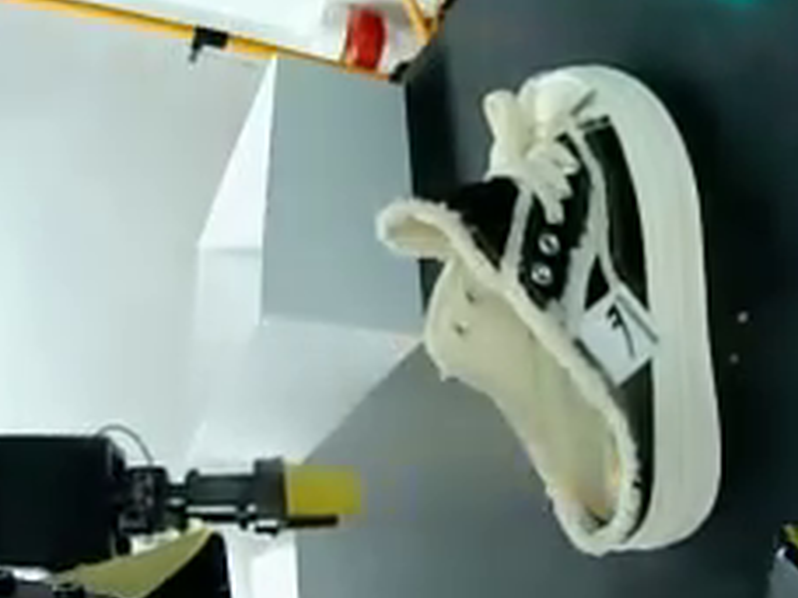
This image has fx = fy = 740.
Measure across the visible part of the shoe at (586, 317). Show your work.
Physical size ≈ 13.5 cm
Opposite edges: (447, 377), (701, 269)
Size in pixels = √((701 - 447)² + (377 - 269)²) = 276 px
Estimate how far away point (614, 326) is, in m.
0.33
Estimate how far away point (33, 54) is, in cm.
170.5
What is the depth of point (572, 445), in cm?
35.0
